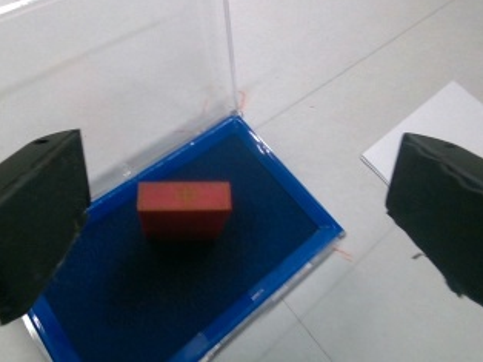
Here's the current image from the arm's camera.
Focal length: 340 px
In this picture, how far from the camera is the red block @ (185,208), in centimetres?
About 12.4 cm.
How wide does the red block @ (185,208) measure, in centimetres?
About 3.4 cm.
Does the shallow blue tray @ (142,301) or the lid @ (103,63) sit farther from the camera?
The lid.
